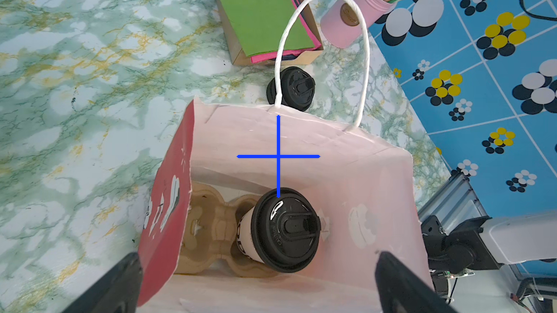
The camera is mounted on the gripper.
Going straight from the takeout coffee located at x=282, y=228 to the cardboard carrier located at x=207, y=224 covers 12.5 centimetres.
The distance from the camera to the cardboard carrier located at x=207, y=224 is 34.6 centimetres.
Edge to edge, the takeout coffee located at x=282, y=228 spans 8.8 centimetres.
